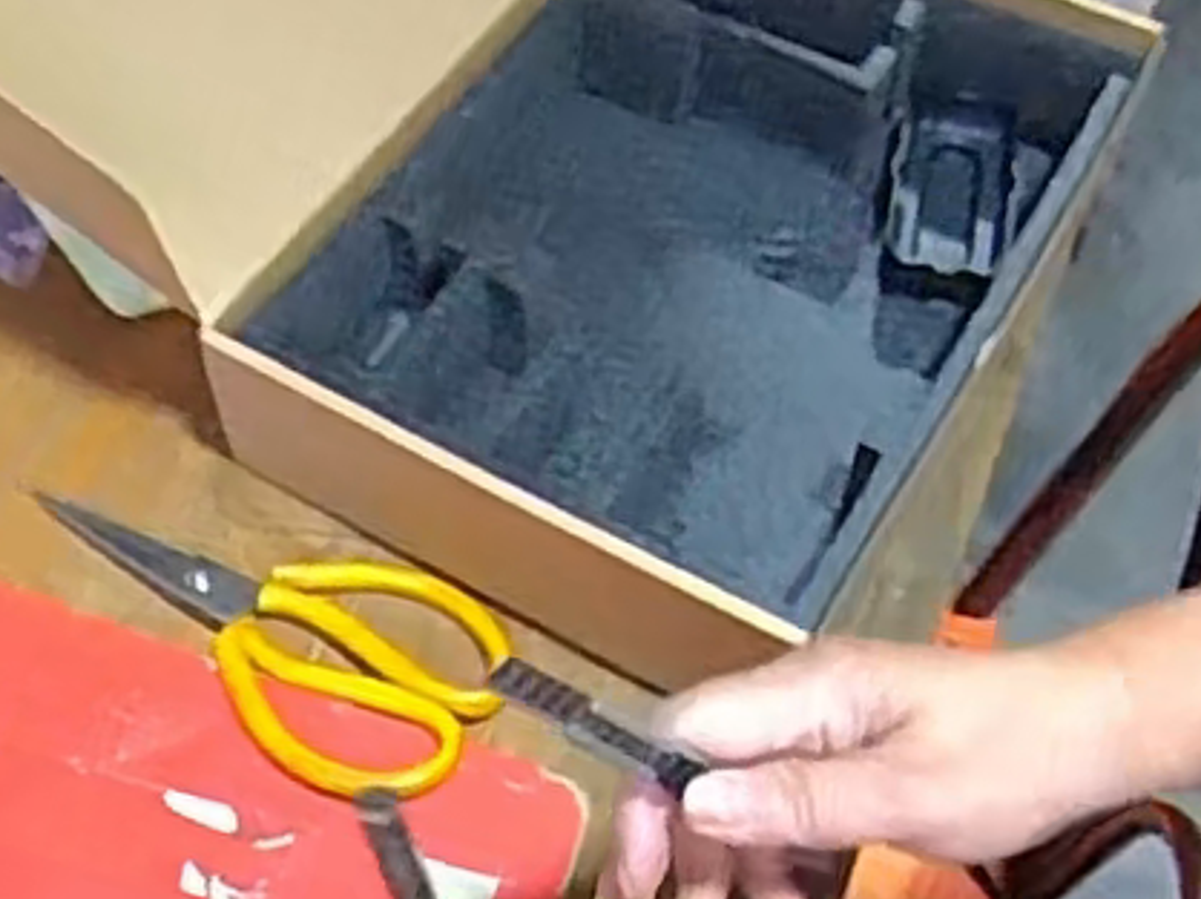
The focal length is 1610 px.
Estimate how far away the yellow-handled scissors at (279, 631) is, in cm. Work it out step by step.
Edges: (73, 535), (499, 622)
True size parallel to the image plane ~ 16.8 cm
Size in the image = sqrt((499 - 73)**2 + (622 - 535)**2) = 435 px
Distance from the camera = focal length * true size / size in the image = 1610 * 16.8 / 435 = 62.2 cm
